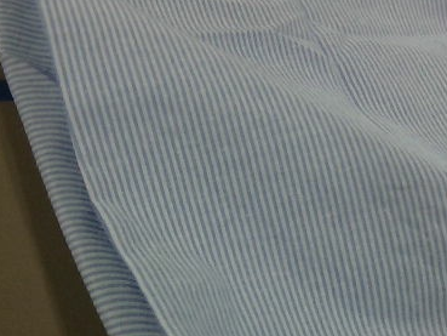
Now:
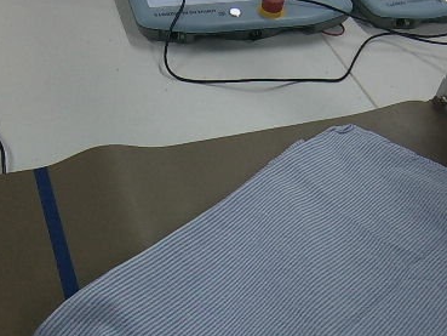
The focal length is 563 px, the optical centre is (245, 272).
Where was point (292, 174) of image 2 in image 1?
out of view
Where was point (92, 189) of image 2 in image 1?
out of view
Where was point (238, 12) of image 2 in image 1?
out of view
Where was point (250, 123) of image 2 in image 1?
out of view
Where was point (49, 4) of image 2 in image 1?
out of view
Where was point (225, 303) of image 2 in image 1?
out of view
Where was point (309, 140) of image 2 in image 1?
out of view
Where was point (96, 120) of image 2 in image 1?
out of view
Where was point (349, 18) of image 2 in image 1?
out of view
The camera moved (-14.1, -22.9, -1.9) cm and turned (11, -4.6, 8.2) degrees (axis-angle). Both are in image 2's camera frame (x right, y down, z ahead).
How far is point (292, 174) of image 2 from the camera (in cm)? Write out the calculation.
Match in image 1: out of view, so can't triangulate
Depth by eye ≈ 45.8 cm
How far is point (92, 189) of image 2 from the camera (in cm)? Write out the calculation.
Match in image 1: out of view, so can't triangulate
Depth by eye ≈ 42.4 cm
